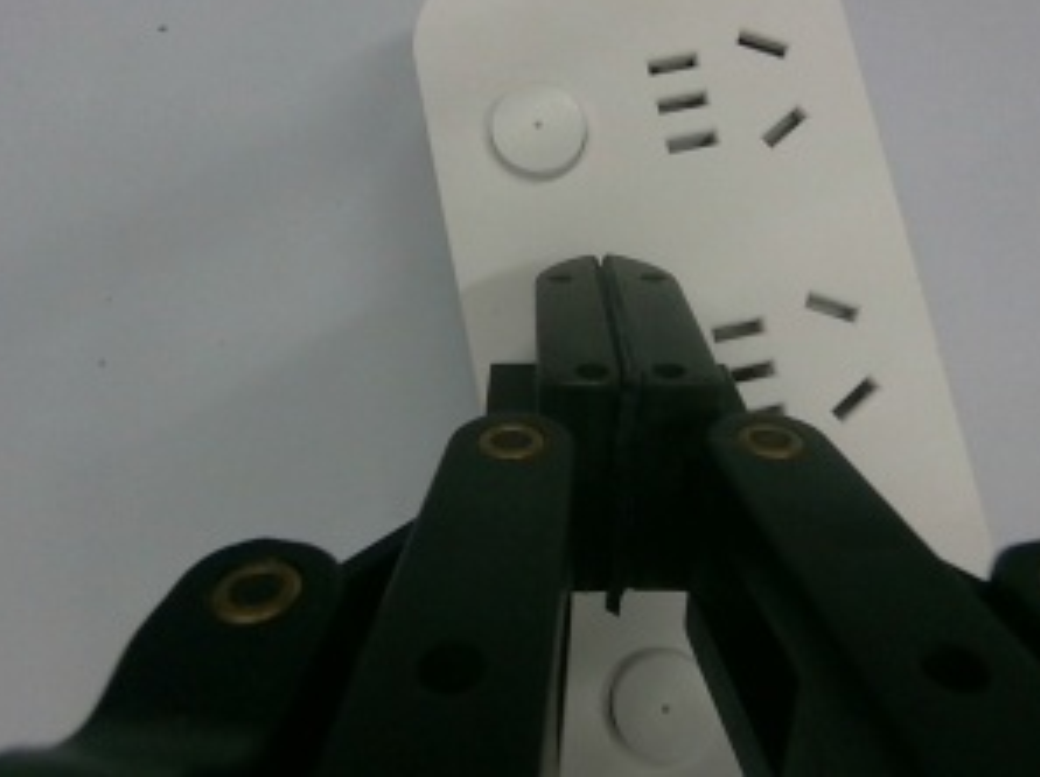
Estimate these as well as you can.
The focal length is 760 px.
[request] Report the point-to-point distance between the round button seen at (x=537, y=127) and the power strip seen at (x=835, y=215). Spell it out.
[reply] forty-seven millimetres
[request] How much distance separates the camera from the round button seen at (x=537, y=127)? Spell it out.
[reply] one hundred fifteen millimetres
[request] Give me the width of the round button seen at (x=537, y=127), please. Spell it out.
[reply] fifteen millimetres
